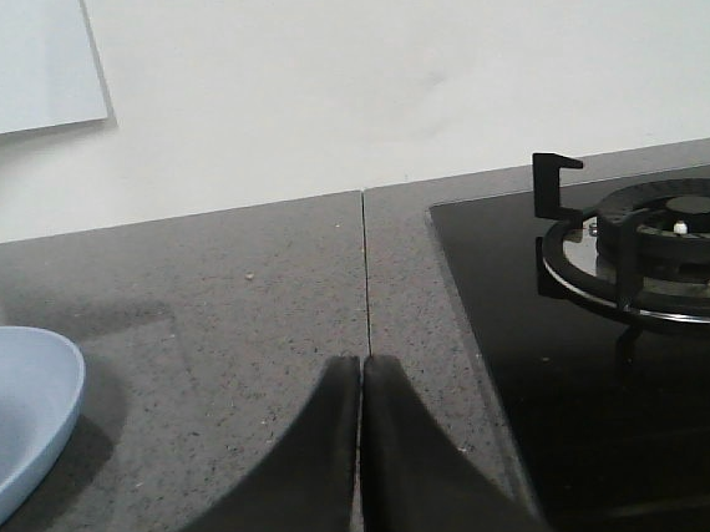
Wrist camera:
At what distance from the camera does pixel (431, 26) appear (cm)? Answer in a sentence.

I'd estimate 55.6 centimeters.

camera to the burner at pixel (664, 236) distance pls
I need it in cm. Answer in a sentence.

The depth is 32.5 centimeters.

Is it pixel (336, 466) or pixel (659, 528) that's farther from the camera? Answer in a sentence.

The farther one is pixel (659, 528).

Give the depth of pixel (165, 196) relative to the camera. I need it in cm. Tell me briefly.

Estimated at 62.6 centimeters.

